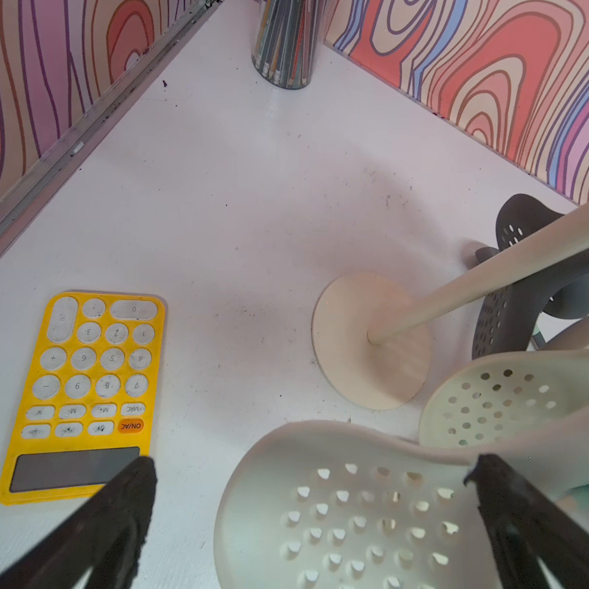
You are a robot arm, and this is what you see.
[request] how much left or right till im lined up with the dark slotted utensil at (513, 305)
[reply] 12.2 cm to the right
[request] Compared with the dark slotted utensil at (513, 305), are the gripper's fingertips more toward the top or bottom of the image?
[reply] bottom
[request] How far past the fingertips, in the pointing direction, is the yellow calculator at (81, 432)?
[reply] about 10.2 cm
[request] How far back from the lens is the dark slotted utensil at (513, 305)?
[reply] about 20.1 cm
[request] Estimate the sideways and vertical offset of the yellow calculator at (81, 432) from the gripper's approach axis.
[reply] 16.4 cm to the left / 10.1 cm down
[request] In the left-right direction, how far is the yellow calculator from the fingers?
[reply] 16.4 cm to the left
